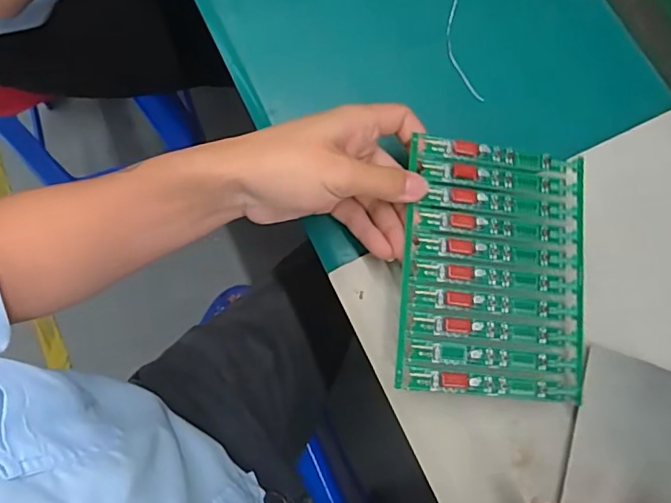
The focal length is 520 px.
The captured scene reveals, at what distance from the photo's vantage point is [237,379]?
540 mm

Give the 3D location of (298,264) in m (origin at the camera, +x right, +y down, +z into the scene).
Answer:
(-0.050, 0.018, 0.710)

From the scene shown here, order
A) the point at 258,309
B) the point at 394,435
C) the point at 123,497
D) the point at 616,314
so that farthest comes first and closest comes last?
the point at 394,435, the point at 258,309, the point at 616,314, the point at 123,497

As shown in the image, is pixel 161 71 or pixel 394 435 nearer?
pixel 161 71

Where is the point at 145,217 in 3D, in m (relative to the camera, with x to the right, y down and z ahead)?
(-0.121, -0.022, 0.332)

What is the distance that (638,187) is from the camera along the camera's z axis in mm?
377

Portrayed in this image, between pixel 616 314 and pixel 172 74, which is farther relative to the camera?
pixel 172 74

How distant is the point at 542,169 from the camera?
35.2 centimetres

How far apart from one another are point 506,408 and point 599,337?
8.0 cm

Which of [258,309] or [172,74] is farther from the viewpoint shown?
[172,74]

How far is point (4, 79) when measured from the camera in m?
0.701

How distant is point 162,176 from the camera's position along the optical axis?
1.044 feet

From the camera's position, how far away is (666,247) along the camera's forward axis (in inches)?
14.41

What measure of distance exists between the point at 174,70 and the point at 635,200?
58.3 cm

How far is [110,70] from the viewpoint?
2.304ft

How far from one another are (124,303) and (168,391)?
61.5cm

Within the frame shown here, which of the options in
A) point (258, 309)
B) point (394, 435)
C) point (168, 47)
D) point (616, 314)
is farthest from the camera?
point (394, 435)

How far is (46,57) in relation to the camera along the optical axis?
0.685 m

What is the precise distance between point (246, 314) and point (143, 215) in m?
0.295

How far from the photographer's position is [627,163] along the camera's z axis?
38.2 cm

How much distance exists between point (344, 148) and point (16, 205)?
0.738 feet

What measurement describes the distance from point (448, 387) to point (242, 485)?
215 millimetres

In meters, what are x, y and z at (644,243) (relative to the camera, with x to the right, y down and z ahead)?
(0.219, -0.005, 0.368)
